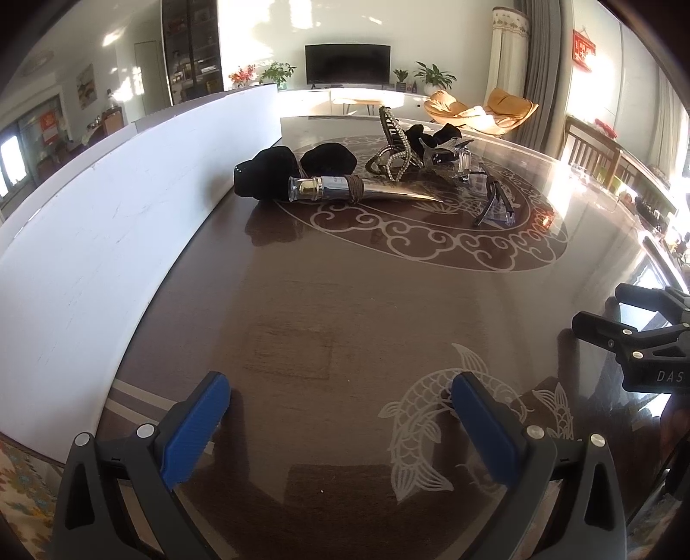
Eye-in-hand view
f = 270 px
Which is nearer to the camera, would you say: pixel (402, 217) or pixel (315, 428)? Answer in JSON.
Answer: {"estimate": "pixel (315, 428)"}
Which is nearer to the camera, would you say: pixel (432, 206) or pixel (249, 489)? Answer in JSON.
Answer: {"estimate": "pixel (249, 489)"}
Which is nearer to the camera, would you say: pixel (490, 253) or pixel (302, 344)? Answer in JSON.
Answer: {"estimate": "pixel (302, 344)"}
At what distance from the camera does pixel (215, 479) appear in cm? Round it. Answer in JSON.
Answer: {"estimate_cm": 8}
From pixel (402, 217), how far is pixel (302, 344) in cm? Round it. Answer in JSON.
Answer: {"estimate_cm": 13}
How far does pixel (432, 206) sit from pixel (215, 479) in cm? Round it. Answer in JSON.
Answer: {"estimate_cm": 25}
